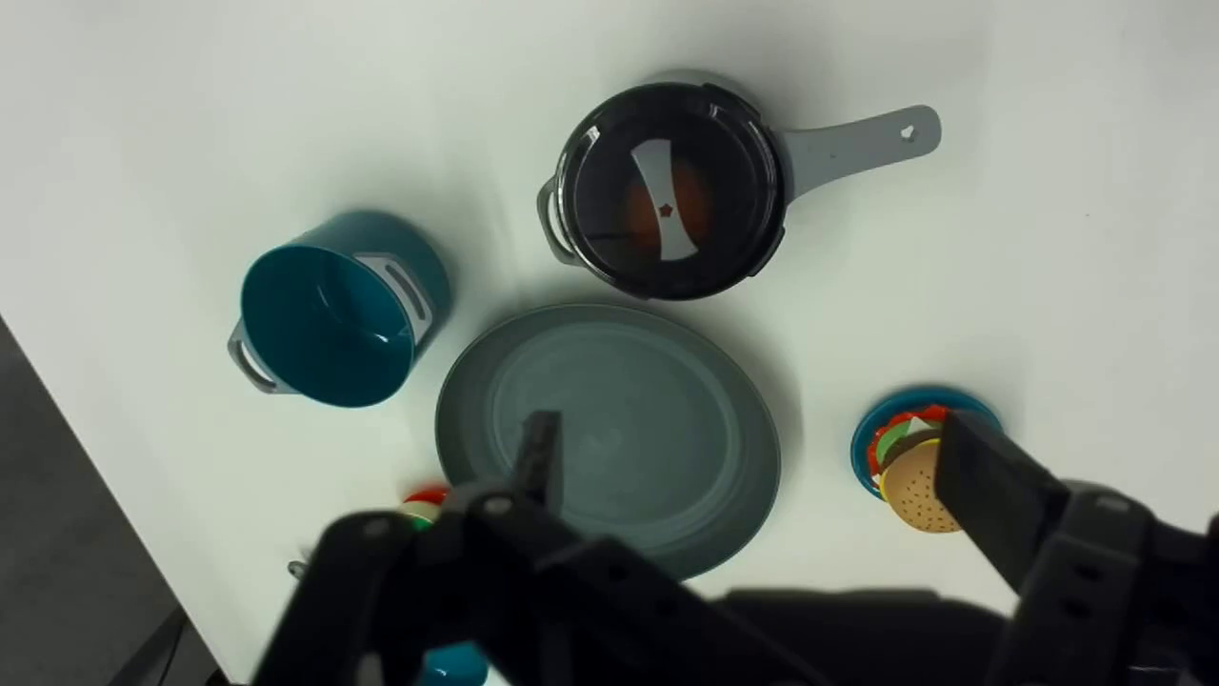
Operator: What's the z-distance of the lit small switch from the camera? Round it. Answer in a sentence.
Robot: I can't find the lit small switch in this picture.
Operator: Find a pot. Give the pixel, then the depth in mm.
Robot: (x=857, y=151), 336 millimetres
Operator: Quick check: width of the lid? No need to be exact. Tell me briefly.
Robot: Roughly 110 millimetres.
